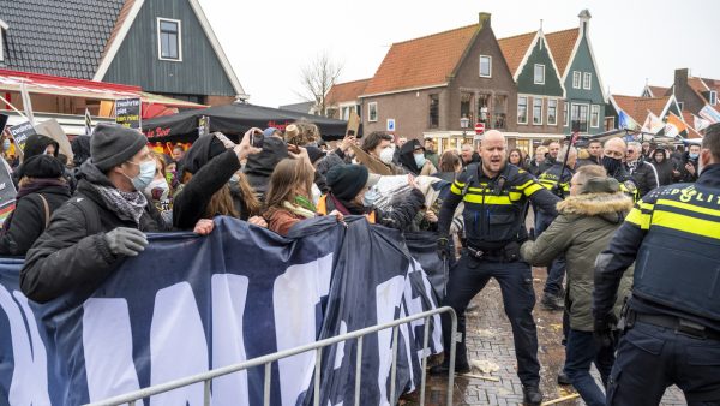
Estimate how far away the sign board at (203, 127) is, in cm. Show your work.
Edges: (203, 115), (203, 136)
True span ≈ 32.1 cm
Span in the image = 136 - 115 = 21 px
Focal length ≈ 570 px
Distance = focal length · true span / span in the image = 570 · 32.1 / 21 = 871.3 cm
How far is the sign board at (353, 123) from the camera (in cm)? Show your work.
Edges: (354, 111), (351, 136)
True span ≈ 34.9 cm
Span in the image = √((354 - 351)² + (136 - 111)²) = 25 px
Distance = focal length · true span / span in the image = 570 · 34.9 / 25 = 795.7 cm
